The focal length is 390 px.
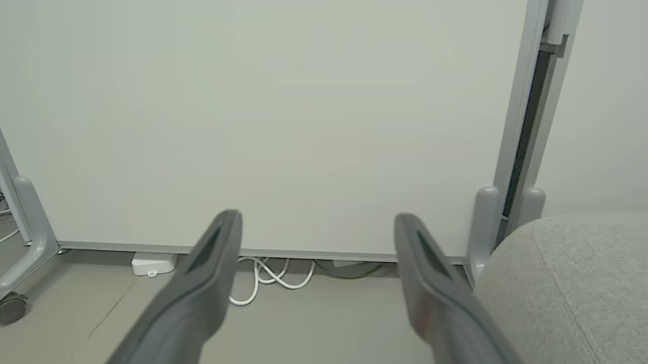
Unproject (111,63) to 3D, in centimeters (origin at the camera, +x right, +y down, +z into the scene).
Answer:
(-36.9, -20.5, 66.3)

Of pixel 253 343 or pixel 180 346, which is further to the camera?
pixel 253 343

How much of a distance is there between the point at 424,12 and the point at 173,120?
46.2 centimetres

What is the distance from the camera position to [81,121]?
71.9 cm

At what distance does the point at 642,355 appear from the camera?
0.244 m

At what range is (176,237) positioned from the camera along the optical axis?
2.692 ft

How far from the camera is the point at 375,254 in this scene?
0.788 meters

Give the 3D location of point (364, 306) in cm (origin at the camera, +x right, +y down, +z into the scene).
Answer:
(7.9, 25.1, 75.6)

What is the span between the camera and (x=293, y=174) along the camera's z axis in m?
0.723

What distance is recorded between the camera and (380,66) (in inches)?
24.47

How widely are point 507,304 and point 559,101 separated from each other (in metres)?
0.400

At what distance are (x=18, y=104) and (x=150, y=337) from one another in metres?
0.873

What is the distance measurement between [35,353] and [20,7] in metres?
0.612

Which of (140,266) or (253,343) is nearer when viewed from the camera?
(253,343)

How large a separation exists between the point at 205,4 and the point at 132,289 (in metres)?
0.603

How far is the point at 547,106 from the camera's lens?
2.034ft

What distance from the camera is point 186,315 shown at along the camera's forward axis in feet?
0.234

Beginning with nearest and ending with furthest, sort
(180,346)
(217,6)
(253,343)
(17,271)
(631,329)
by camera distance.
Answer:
(180,346) → (631,329) → (217,6) → (253,343) → (17,271)

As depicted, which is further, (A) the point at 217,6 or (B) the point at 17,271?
(B) the point at 17,271

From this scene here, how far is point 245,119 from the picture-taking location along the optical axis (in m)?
0.685

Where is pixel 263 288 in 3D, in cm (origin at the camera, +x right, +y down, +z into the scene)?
(-13.3, 23.1, 81.4)

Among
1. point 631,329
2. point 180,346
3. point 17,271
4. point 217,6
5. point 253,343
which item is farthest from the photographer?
point 17,271

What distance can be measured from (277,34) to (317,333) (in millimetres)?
527
